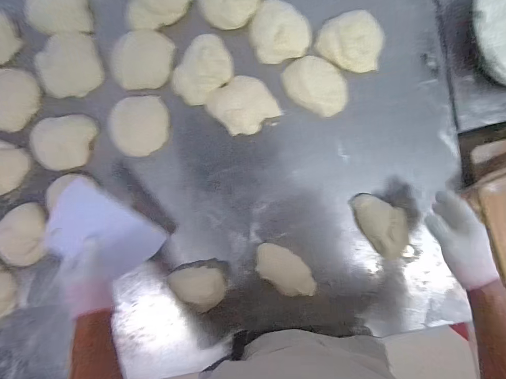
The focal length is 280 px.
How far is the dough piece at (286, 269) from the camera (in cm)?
58.9
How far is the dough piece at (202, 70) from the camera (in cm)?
54.9
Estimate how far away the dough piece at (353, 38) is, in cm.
53.4
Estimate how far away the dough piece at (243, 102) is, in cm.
56.4
